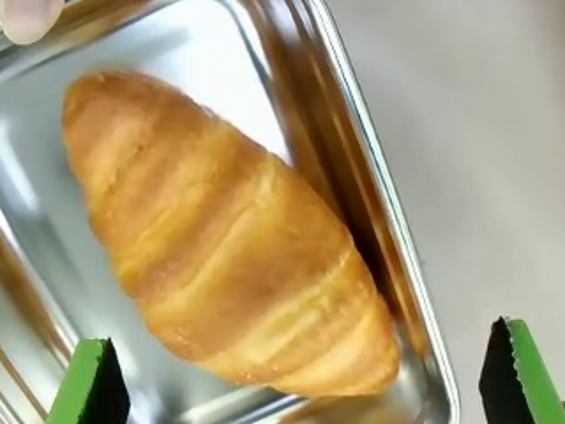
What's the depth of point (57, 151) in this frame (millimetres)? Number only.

196

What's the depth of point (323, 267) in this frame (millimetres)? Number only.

174

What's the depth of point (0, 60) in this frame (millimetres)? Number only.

179

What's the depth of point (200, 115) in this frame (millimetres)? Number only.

166

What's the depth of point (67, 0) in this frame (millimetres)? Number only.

136

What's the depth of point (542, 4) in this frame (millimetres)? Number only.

214

